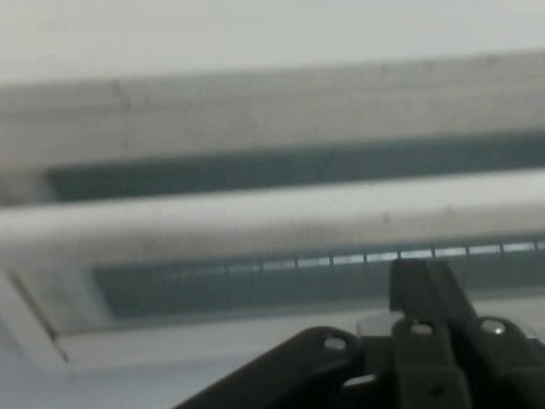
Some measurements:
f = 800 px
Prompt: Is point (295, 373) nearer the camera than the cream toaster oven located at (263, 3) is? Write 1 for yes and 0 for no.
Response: 1

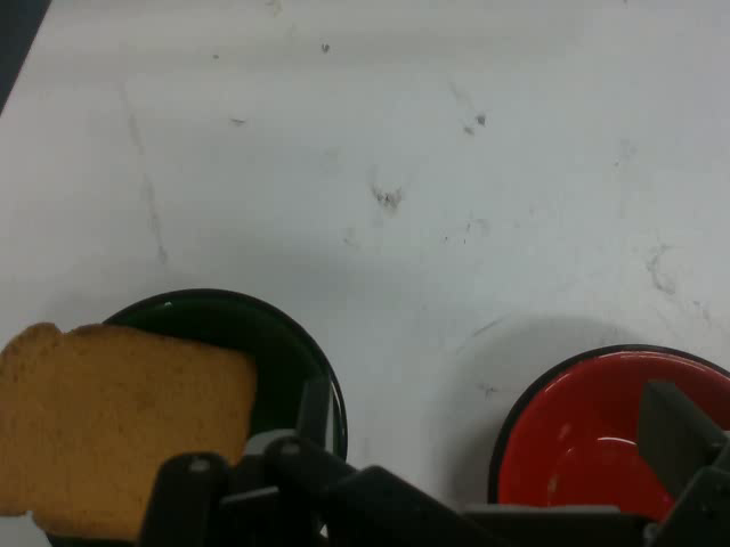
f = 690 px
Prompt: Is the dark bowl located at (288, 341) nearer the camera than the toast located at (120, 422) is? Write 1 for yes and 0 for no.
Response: 0

